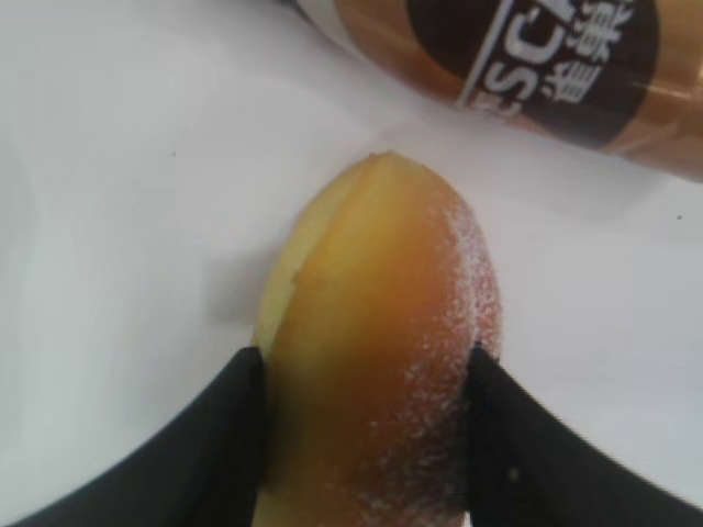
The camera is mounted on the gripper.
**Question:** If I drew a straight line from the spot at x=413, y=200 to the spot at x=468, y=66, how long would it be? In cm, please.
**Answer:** 2.8 cm

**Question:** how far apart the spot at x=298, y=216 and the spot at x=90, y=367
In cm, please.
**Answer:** 7.9 cm

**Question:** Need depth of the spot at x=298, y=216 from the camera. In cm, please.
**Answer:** 15.4 cm

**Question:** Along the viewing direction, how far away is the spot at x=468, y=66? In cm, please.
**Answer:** 10.2 cm

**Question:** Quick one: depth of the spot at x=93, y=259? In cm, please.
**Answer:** 15.9 cm

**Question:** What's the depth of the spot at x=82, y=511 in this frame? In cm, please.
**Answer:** 6.3 cm

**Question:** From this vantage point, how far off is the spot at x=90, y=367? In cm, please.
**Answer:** 16.6 cm

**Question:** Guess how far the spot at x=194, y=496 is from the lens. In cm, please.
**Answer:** 6.8 cm

